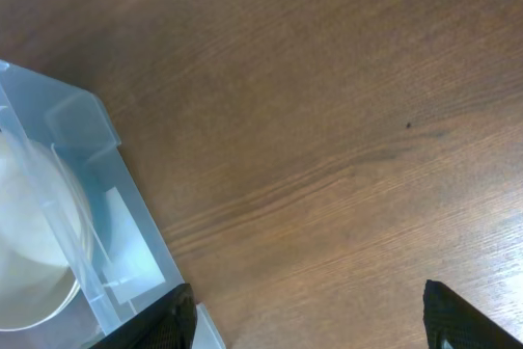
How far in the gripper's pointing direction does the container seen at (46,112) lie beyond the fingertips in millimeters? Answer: I'd say 223 millimeters.
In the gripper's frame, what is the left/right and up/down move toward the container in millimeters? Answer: 231 millimeters to the left and 1 millimeter up.
